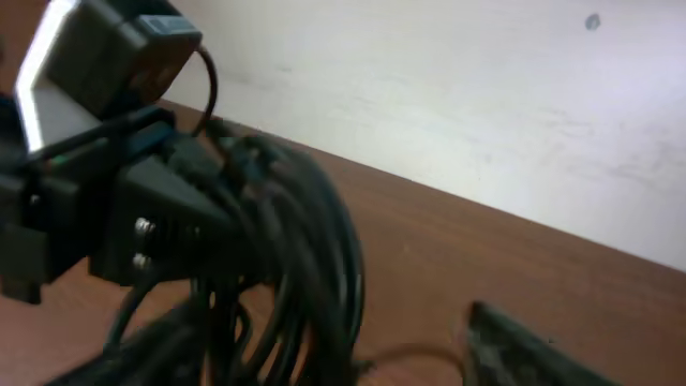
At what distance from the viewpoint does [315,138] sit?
81.4 cm

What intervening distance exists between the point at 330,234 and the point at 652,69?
1.866ft

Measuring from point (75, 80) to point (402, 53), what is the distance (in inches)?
22.52

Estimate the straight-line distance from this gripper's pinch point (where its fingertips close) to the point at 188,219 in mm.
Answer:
90

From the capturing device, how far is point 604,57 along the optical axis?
479 millimetres

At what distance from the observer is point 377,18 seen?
611mm

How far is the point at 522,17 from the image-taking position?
50.6 cm

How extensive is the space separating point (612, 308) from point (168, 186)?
1.958 feet

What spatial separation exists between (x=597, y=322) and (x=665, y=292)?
0.489 feet

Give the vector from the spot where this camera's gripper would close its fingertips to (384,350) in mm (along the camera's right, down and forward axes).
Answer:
(54, 158, 327)

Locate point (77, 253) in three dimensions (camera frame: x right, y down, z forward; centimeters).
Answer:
(-11.4, 2.7, 14.9)

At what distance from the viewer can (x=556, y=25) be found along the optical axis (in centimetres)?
49.0

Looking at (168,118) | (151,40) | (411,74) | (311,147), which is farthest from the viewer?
(311,147)

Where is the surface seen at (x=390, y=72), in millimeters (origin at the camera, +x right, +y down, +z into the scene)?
(94, -222, 646)

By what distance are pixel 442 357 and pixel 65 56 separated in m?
0.443

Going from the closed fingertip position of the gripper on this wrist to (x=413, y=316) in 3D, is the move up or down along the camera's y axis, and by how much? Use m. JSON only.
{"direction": "down", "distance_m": 0.132}

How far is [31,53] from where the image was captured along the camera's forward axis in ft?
0.399

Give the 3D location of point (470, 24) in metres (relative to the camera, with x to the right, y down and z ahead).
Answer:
(0.204, -0.263, 0.543)

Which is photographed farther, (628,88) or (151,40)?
(628,88)

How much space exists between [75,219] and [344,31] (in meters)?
0.616

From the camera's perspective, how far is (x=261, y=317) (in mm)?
447

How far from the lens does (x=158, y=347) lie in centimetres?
6.7

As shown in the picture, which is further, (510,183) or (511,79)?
(510,183)

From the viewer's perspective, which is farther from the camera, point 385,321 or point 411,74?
point 411,74

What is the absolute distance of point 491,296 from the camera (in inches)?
19.56

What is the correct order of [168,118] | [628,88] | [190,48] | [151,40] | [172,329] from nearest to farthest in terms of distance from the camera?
[172,329] → [151,40] → [190,48] → [168,118] → [628,88]

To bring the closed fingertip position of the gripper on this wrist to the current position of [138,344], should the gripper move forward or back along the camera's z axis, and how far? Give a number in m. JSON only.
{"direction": "back", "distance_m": 0.028}
